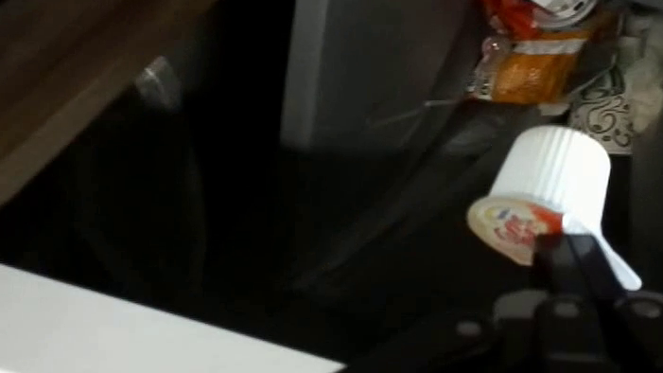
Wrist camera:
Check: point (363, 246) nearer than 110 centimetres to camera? Yes.
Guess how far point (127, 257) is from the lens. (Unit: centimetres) 62.5 centimetres.
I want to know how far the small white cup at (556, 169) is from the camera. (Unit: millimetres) 172 millimetres.
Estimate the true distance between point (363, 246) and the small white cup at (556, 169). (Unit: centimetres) 50.0 centimetres.
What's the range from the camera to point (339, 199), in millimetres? 613 millimetres.
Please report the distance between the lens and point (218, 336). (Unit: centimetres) 23.8 centimetres.
